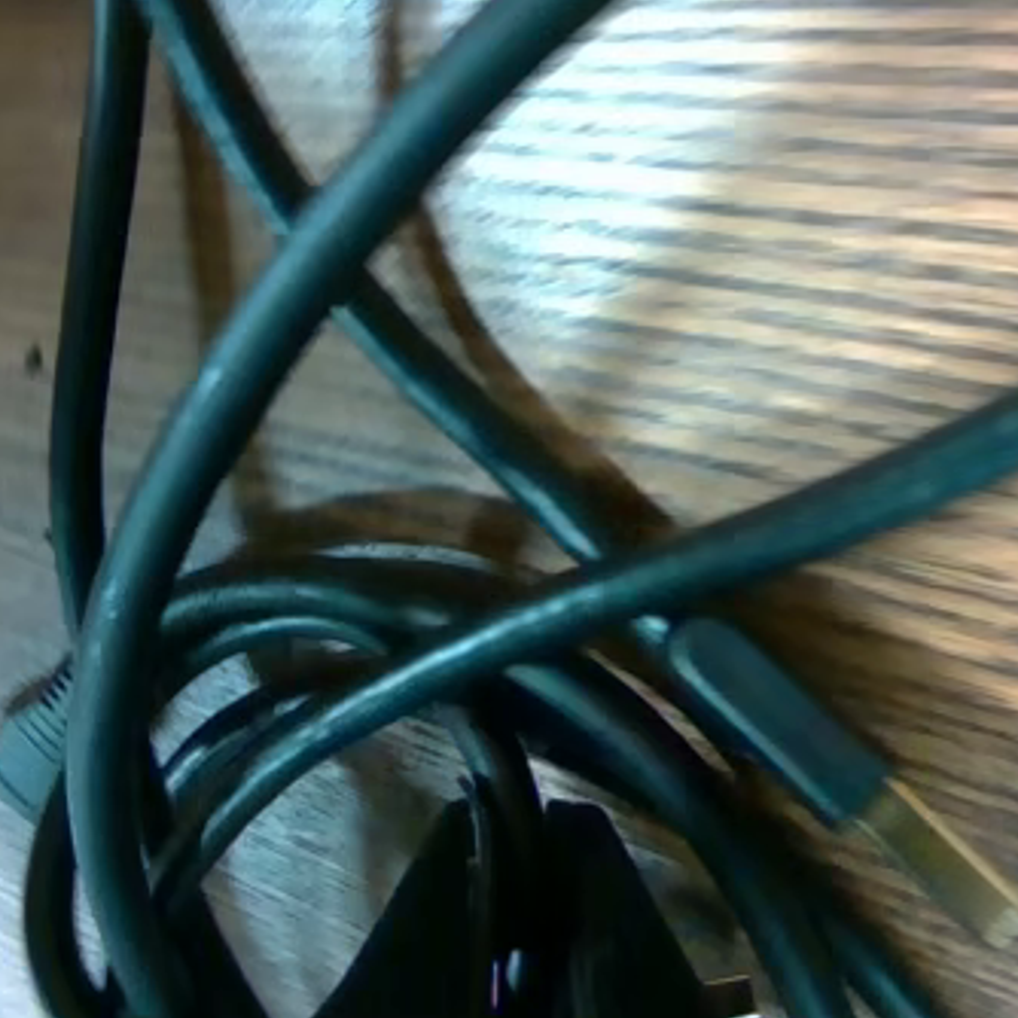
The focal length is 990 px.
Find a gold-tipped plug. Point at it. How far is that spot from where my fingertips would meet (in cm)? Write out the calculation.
Where the fingertips would meet: at (527, 851), depth ~ 9.5 cm
Gold-tipped plug: at (976, 897), depth ~ 8.6 cm
Ahead = object depth - fingertip depth = 8.6 - 9.5 = -0.9 cm
Right of the fingertips ~ 3.9 cm
Down from the fingertips ~ 0.1 cm
Total distance = sqrt(ahead**2 + right**2 + down**2) = sqrt((-0.9)**2 + 3.9**2 + 0.1**2) = 4.0 cm
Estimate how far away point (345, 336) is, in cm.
10.2
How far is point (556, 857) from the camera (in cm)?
9.5
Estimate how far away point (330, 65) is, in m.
0.095
